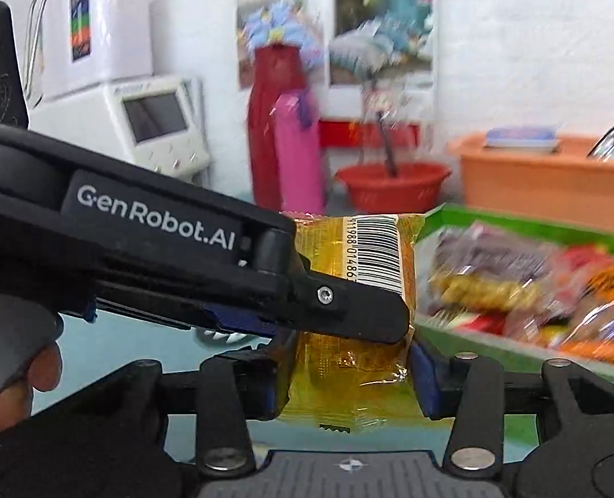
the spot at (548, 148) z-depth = 0.466 m.
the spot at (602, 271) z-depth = 0.201 m.
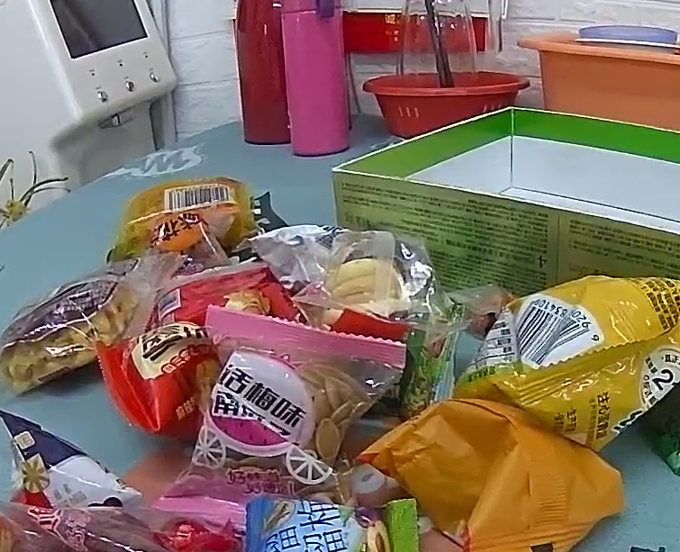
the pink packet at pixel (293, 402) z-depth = 0.223 m.
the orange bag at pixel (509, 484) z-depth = 0.176 m.
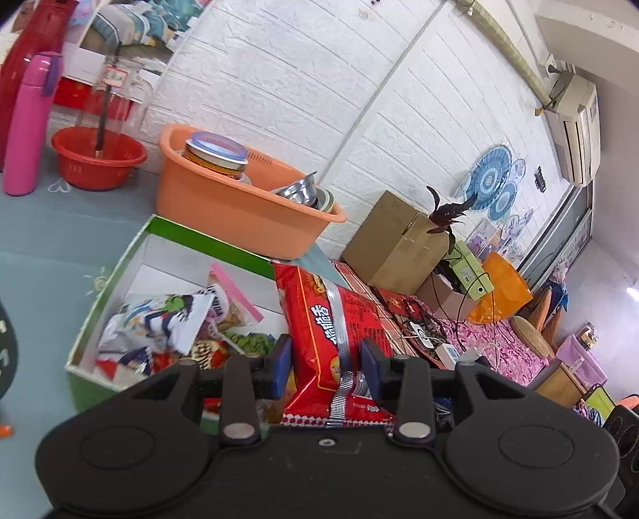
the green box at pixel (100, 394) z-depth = 0.127 m.
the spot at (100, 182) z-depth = 0.337 m.
